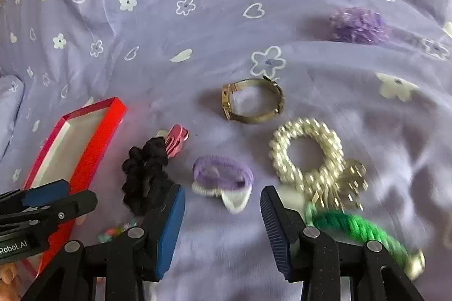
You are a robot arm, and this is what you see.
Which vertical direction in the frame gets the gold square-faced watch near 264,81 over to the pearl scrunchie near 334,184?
down

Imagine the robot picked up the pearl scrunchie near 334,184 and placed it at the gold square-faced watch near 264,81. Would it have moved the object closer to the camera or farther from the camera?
farther

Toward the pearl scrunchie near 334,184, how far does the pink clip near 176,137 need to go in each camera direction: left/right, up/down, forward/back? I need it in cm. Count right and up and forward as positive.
(12.4, -3.2, -7.7)

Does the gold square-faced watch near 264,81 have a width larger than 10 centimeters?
no

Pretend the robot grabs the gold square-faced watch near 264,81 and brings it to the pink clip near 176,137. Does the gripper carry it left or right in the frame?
left

